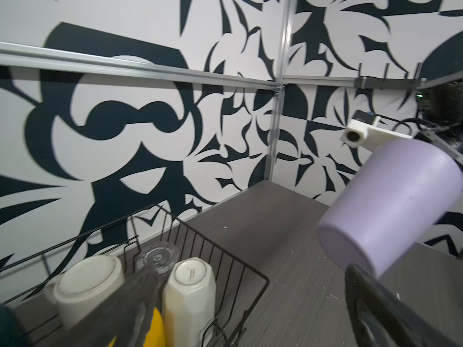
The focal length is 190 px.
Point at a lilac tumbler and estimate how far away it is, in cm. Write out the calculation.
Location: (407, 186)
Endpoints: (333, 260), (440, 149)
Span in the image = √((440 − 333)² + (260 − 149)²) = 154 px
True span ≈ 13.7 cm
Distance from the camera = focal length × true span ÷ span in the image = 190 × 13.7 ÷ 154 = 16.9 cm
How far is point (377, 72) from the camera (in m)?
0.681
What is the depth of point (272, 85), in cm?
84.2
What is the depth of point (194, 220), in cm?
64.2
